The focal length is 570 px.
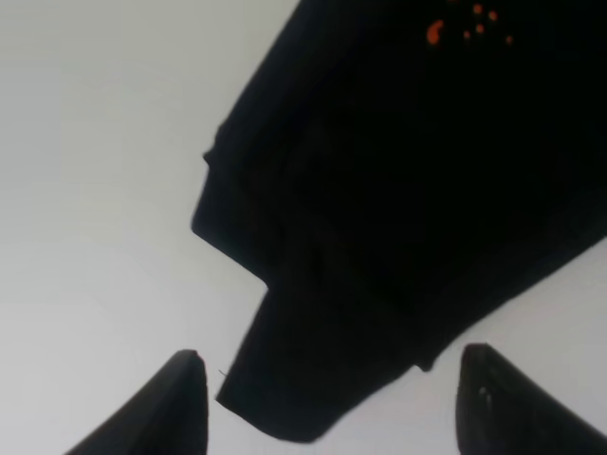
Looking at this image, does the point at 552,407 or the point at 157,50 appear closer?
the point at 552,407

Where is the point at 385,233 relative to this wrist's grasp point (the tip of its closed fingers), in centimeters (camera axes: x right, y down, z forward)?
(2.7, -2.9, 10.3)

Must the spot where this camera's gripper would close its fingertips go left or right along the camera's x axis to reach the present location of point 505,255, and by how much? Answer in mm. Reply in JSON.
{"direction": "right", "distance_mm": 73}

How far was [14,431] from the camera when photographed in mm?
261

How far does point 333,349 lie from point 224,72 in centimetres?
12.2

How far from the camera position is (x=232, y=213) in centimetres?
23.3

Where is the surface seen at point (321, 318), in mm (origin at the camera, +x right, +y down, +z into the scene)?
(5, 36, 236)

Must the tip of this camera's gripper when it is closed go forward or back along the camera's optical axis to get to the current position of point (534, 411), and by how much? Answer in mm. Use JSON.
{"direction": "back", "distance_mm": 32}

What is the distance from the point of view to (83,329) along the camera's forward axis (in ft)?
0.828

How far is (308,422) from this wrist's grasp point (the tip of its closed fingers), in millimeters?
135

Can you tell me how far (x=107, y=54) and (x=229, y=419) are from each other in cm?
16.3

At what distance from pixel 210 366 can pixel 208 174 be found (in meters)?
0.083

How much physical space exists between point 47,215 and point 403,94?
156 millimetres

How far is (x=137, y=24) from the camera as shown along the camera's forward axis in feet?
0.768

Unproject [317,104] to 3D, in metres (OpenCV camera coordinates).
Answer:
(0.003, -0.049, 0.220)

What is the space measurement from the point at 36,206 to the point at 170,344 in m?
0.082

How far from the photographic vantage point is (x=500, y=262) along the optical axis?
22.6cm

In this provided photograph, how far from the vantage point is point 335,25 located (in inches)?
8.51

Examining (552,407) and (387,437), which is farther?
(387,437)

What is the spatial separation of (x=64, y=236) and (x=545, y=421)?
213mm

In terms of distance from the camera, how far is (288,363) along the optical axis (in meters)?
0.243

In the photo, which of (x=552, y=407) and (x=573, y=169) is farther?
(x=573, y=169)

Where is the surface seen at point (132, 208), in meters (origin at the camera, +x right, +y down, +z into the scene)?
(-0.074, -0.010, 0.243)

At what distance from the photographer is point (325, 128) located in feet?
0.727

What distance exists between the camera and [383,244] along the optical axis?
22.7cm
